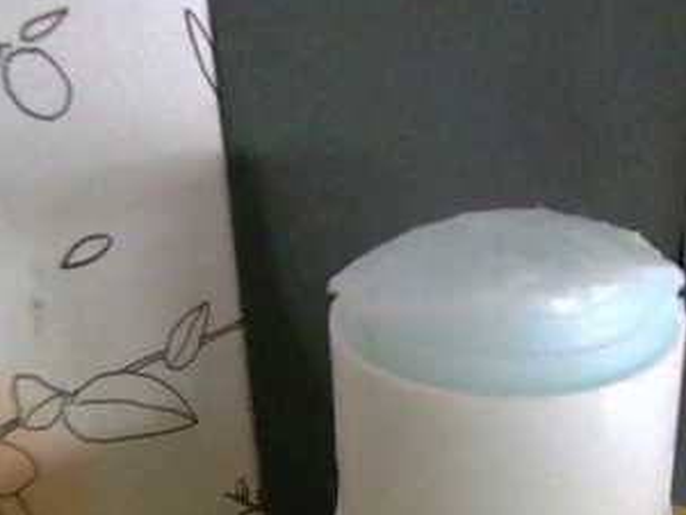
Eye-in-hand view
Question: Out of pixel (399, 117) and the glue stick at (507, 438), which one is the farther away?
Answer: pixel (399, 117)

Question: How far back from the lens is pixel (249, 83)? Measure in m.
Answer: approx. 0.082 metres

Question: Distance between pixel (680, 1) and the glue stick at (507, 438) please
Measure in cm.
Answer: approx. 9.7 centimetres

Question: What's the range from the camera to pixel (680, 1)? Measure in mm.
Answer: approx. 124 millimetres

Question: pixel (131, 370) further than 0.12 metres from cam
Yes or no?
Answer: no

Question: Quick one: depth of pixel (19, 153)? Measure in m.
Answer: approx. 0.071 metres

